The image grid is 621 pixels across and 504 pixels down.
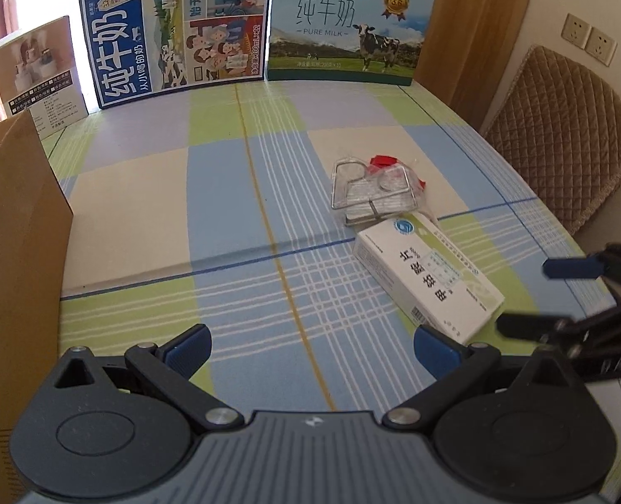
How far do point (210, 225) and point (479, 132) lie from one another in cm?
99.5

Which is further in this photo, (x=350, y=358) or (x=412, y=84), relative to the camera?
(x=412, y=84)

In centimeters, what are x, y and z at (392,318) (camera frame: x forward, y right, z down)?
(22.9, 6.3, 5.1)

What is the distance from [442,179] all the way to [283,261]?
0.222 metres

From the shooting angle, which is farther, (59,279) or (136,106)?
(136,106)

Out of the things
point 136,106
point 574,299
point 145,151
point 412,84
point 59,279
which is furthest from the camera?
point 412,84

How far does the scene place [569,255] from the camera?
0.973ft

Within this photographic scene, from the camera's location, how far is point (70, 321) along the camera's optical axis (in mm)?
191

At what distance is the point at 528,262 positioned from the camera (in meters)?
0.280

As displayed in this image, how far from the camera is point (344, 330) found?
21.9 centimetres

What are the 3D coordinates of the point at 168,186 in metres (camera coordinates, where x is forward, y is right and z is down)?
(0.287, -0.144, -0.066)

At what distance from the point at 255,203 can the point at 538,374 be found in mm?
261

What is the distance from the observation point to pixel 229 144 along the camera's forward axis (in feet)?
1.109

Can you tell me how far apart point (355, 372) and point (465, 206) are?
0.230 m

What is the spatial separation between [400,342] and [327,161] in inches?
8.32

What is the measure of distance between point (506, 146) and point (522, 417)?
934 millimetres

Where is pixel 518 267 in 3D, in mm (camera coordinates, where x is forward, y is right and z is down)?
(274, 218, 16)

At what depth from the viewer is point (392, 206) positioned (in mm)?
260

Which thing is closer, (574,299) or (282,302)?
(282,302)

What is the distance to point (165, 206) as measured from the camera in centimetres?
27.2

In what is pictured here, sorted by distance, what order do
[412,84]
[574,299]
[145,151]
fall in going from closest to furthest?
1. [574,299]
2. [145,151]
3. [412,84]

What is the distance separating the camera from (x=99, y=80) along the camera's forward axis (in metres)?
0.336

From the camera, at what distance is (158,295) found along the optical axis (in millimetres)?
218
